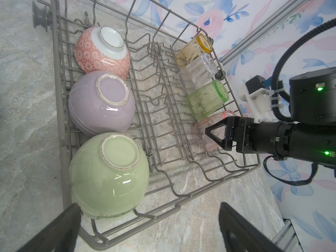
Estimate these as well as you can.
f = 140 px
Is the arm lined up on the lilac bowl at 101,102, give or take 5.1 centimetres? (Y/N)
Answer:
N
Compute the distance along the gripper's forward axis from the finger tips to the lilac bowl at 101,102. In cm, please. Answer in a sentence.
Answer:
The forward distance from the fingertips along the approach axis to the lilac bowl at 101,102 is 13.8 centimetres.
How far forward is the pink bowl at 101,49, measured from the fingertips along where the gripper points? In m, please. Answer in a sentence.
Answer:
Moving straight along its axis, the tool tip reaches the level of the pink bowl at 101,49 after 0.230 metres.
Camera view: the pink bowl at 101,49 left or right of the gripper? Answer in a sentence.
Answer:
Relative to the gripper, the pink bowl at 101,49 is on the left.
